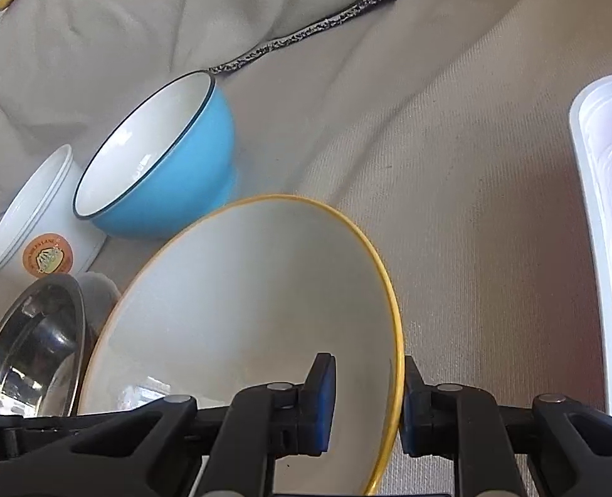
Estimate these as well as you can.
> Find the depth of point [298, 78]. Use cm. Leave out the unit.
40.0
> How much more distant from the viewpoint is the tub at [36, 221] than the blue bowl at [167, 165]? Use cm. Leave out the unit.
7.1
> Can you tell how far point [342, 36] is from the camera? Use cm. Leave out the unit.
42.2
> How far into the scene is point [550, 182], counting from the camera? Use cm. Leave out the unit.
19.8
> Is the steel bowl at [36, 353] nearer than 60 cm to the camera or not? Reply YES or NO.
YES.
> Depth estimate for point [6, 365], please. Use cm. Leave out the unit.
29.7
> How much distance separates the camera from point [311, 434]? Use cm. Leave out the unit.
9.0
